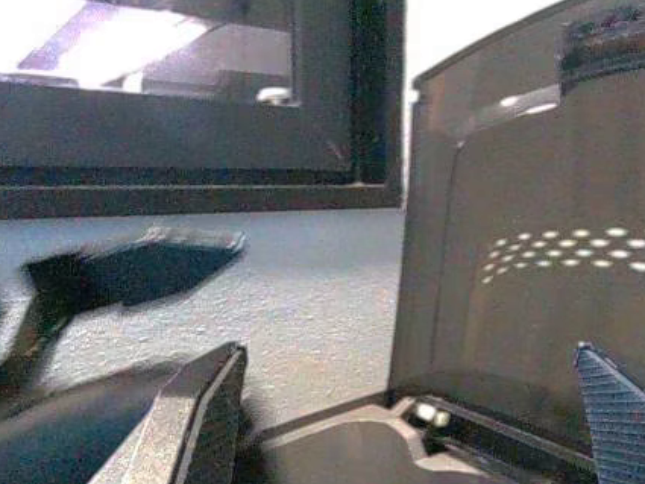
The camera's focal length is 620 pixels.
In camera coordinates, the spot at 84,105 has a depth of 49.4 cm.
In camera coordinates, the spot at 342,179 has a depth of 63.9 cm.
In camera coordinates, the spot at 568,158 has a depth of 34.8 cm.
In camera coordinates, the spot at 110,307 has a depth of 20.4 cm.
In camera coordinates, the spot at 239,377 has a depth of 10.6 cm.
In camera coordinates, the spot at 449,207 has a depth of 42.7 cm.
The spot at 361,40 lies at a distance from the spot at 84,105 of about 28.1 cm.
In camera coordinates, the spot at 361,40 has a depth of 62.6 cm.
